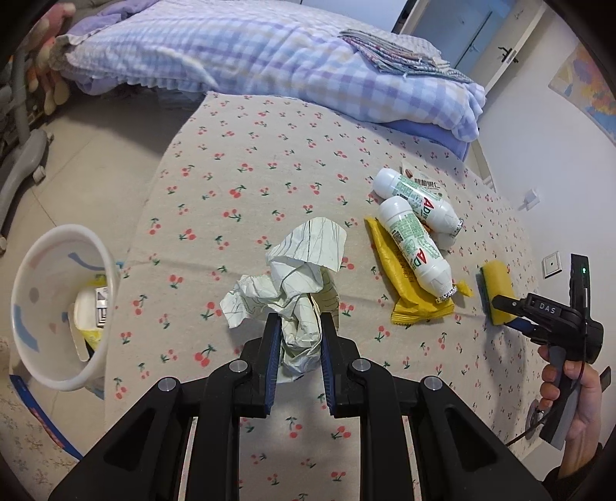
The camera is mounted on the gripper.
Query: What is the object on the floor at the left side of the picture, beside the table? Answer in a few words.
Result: A white trash bin
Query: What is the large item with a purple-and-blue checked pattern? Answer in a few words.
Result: A quilt on a bed
Query: Let me know the depth of the crumpled paper seen at (292, 278). (Unit: meters)
Result: 0.100
Query: The cherry-print tablecloth seen at (239, 162) or the yellow wrapper seen at (407, 292): which one is nearer the camera?
Result: yellow wrapper
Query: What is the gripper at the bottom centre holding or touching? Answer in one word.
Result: Paper
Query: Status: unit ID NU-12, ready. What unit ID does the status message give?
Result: The unit ID is NU-12.
